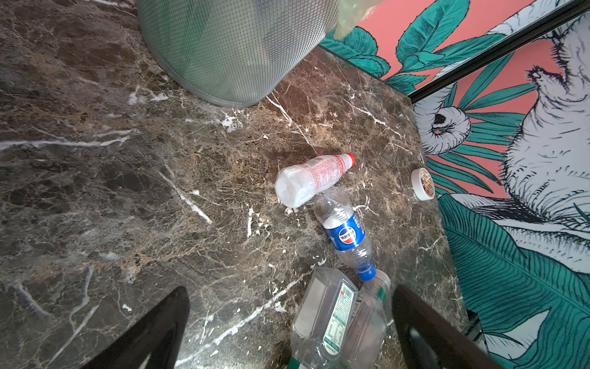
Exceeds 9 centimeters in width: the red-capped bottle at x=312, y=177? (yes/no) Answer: no
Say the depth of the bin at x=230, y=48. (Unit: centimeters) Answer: ~21.9 centimeters
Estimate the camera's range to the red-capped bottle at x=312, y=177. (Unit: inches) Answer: ~11.9 inches
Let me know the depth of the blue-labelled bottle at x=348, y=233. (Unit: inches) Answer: ~13.0 inches
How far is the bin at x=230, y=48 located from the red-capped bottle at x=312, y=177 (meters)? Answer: ~0.181 meters
